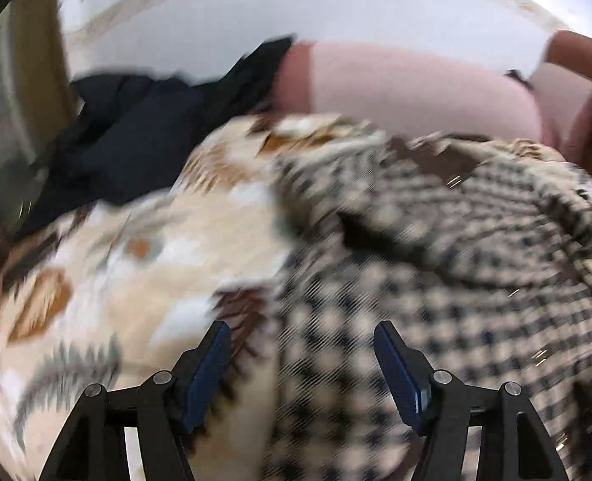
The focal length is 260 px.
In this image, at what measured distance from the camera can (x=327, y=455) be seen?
0.400ft

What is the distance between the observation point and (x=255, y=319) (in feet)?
0.676

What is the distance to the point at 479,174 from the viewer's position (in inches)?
12.97

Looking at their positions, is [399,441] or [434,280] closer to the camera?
[399,441]

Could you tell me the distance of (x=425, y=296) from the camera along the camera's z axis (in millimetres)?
209

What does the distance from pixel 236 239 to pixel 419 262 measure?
0.193 metres

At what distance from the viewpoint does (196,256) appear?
258 mm

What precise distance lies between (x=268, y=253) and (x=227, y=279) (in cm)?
5.2

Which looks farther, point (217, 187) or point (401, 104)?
point (401, 104)

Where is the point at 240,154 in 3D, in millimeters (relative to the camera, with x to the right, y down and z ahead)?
(-99, -154, 433)

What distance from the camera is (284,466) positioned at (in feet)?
0.384

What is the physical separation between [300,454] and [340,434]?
0.098 feet

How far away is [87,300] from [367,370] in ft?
0.947

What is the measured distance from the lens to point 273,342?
7.51 inches

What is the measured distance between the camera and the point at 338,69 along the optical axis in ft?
1.578

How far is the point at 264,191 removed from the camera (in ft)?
1.162

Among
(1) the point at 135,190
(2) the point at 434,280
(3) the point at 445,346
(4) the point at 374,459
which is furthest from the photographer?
(1) the point at 135,190

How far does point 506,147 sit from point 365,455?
2.255ft

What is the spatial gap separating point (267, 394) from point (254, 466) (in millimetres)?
55

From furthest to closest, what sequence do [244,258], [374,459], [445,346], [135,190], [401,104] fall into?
1. [401,104]
2. [135,190]
3. [244,258]
4. [445,346]
5. [374,459]

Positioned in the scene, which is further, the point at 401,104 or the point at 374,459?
the point at 401,104

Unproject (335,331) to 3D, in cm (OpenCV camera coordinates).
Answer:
(3.1, 7.2, 19.2)

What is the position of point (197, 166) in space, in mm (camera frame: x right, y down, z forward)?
(-166, -127, 402)
